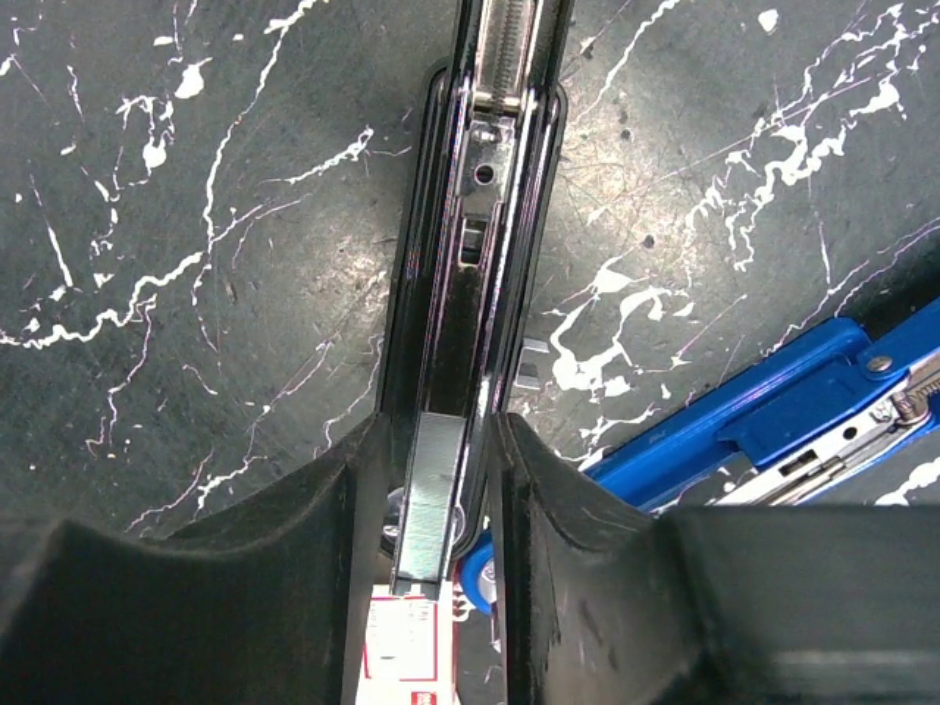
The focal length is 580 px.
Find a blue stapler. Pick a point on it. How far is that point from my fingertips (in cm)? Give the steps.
Where the fingertips would meet: at (439, 423), depth ~ 14.9 cm
Blue stapler: at (833, 403), depth ~ 15.3 cm
Forward = object depth - fingertip depth = 15.3 - 14.9 = 0.4 cm
Right of the fingertips ~ 10.5 cm
Down from the fingertips ~ -0.5 cm
Distance = sqrt(forward**2 + right**2 + down**2) = sqrt(0.4**2 + 10.5**2 + (-0.5)**2) = 10.5 cm
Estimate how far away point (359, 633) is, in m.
0.125
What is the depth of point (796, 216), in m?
0.159
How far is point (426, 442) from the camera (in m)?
0.155
